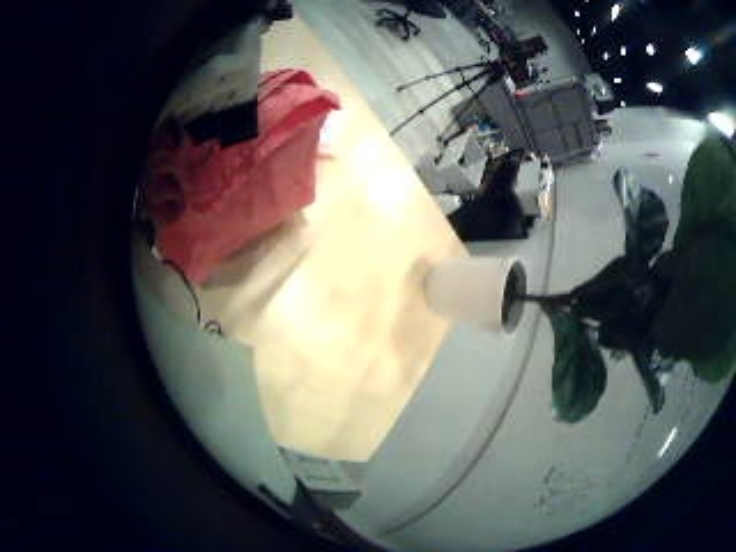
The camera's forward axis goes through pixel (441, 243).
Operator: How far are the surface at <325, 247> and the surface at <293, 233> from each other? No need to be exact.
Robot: Around 63 mm.
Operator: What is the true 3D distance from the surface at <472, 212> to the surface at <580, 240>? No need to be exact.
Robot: Around 843 mm.
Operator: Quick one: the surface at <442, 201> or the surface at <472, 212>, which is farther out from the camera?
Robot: The surface at <472, 212>.
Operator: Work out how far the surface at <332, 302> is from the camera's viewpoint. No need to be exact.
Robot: Around 280 mm.
